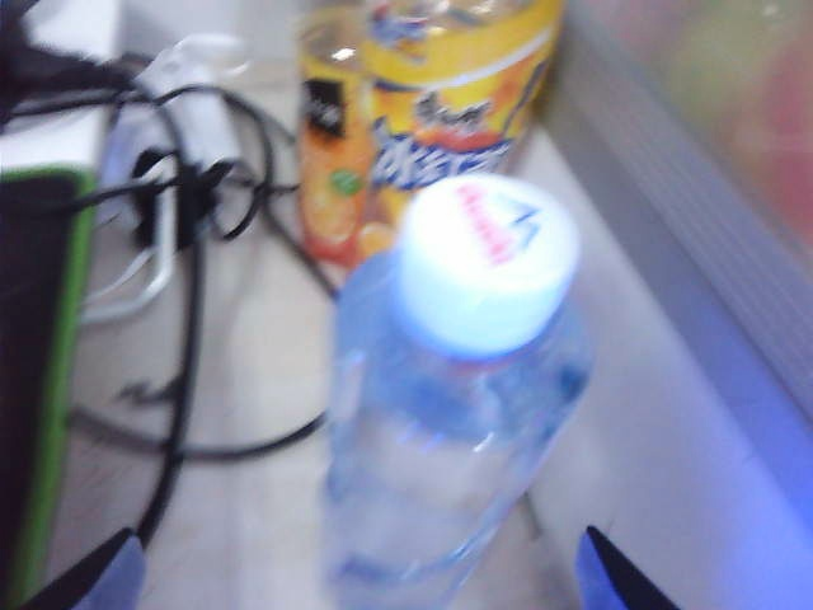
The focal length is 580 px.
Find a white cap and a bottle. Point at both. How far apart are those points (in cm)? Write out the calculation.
White cap: at (487, 242), depth ≈ 10.3 cm
Bottle: at (461, 361), depth ≈ 11.0 cm
Difference in the image plane ≈ 2.2 cm
Depth difference = 11.0 − 10.3 = 0.7 cm
Total distance = √(difference in the image plane² + depth difference²) = √(2.2² + 0.7²) = 2.3 cm
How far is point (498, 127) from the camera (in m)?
0.202
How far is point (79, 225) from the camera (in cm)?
24.2
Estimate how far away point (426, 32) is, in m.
0.180
